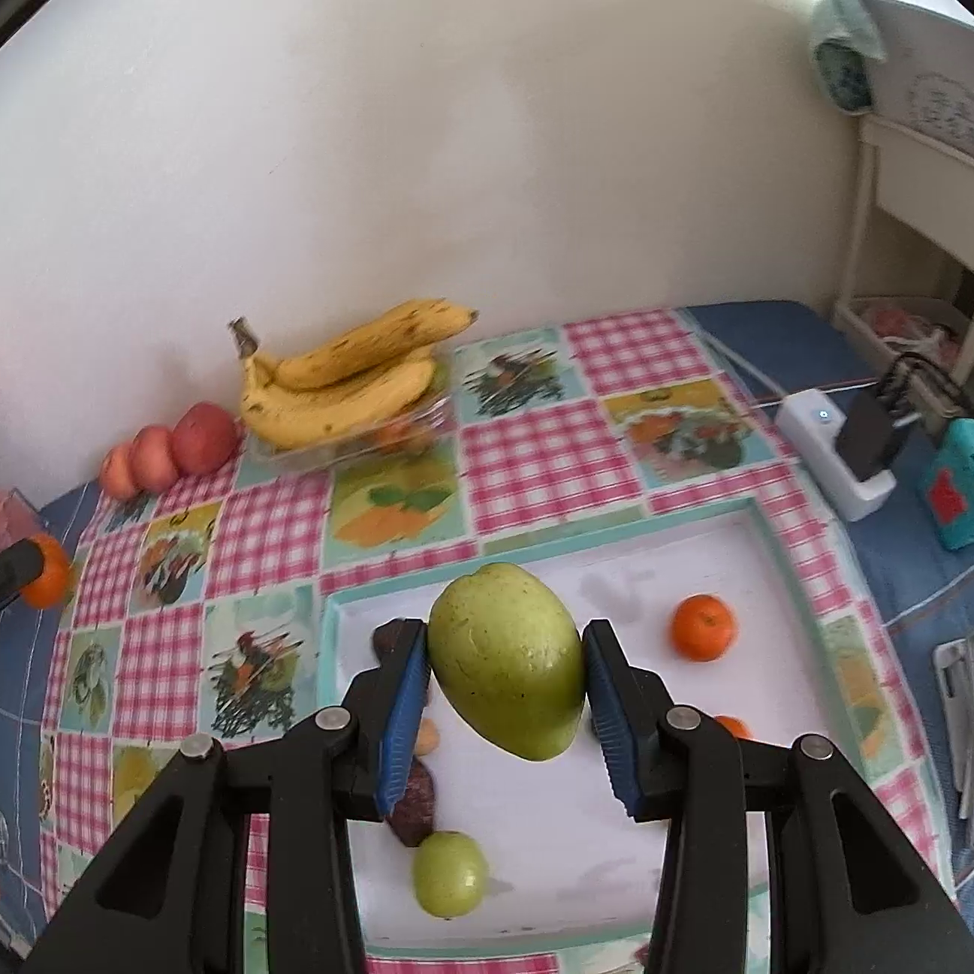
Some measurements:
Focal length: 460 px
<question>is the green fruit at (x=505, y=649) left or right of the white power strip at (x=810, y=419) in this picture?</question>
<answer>left</answer>
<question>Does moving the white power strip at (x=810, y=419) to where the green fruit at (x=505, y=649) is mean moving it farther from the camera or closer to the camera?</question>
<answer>closer</answer>
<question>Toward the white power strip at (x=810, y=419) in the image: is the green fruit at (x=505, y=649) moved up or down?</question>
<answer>up</answer>
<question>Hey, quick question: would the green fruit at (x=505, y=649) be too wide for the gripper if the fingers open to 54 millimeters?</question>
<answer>no</answer>
